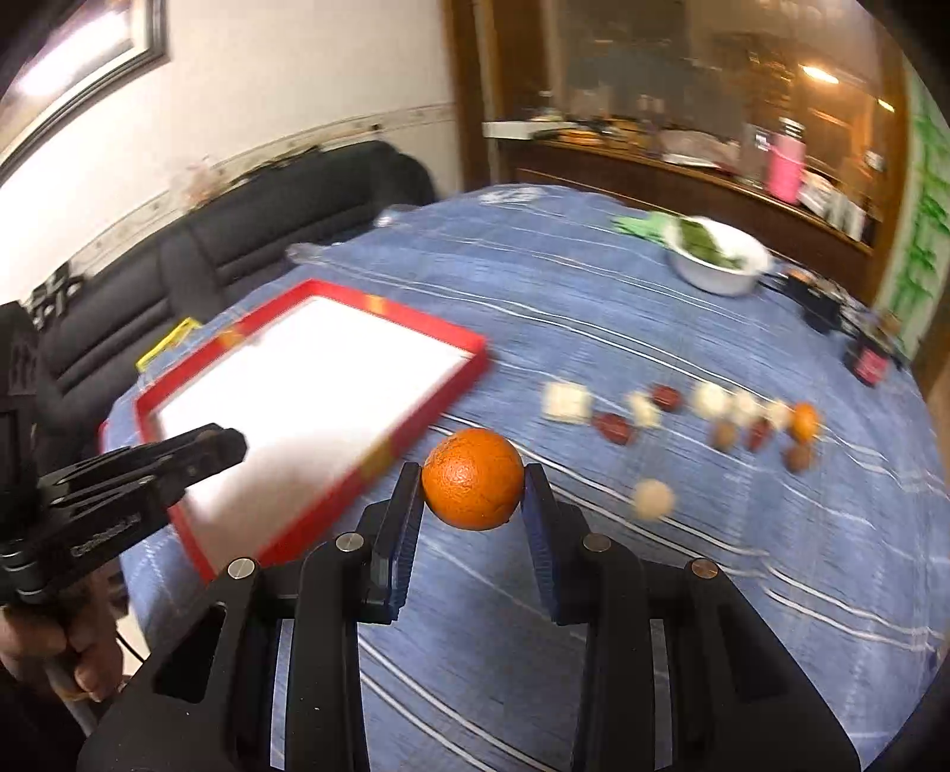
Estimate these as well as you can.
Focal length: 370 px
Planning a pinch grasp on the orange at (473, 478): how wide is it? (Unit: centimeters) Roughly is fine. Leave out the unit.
3
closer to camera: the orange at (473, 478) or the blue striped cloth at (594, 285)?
orange
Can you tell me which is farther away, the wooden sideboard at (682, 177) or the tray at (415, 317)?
wooden sideboard
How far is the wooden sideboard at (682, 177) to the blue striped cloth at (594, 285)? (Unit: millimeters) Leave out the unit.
541
